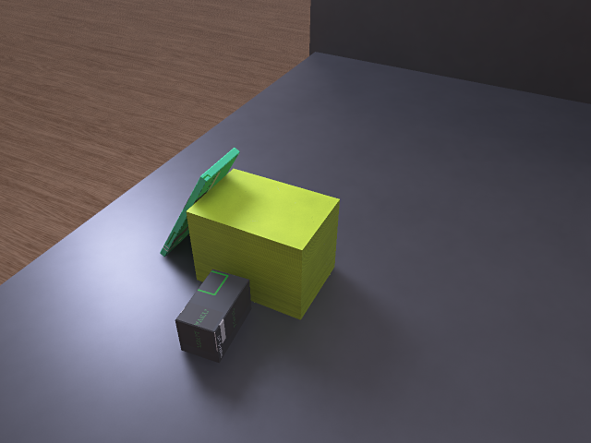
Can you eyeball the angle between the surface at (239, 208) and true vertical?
~90°
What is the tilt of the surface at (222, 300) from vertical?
~90°
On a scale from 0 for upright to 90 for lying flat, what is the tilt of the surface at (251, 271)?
~0°
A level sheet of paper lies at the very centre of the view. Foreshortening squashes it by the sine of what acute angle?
~38°
